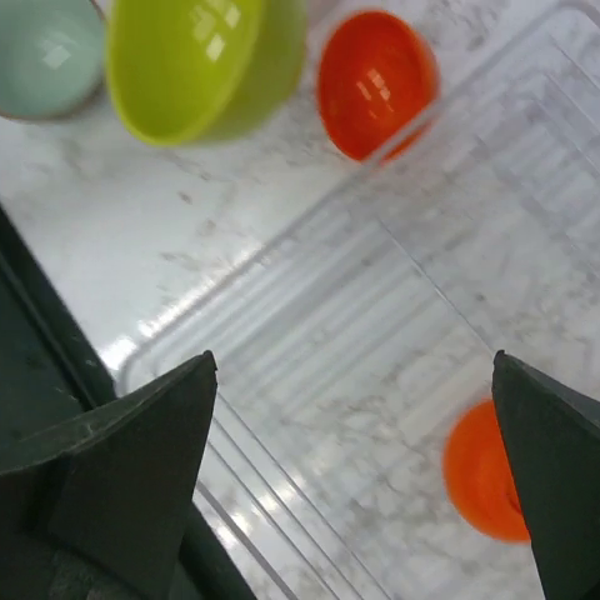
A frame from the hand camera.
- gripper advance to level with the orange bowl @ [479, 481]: 41 mm
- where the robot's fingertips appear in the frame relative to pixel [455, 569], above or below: Above
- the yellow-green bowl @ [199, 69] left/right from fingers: Left by 78 mm
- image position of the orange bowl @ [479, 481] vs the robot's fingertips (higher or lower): Lower
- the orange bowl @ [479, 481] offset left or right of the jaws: Right by 85 mm
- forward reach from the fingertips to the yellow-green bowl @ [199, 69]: 170 mm
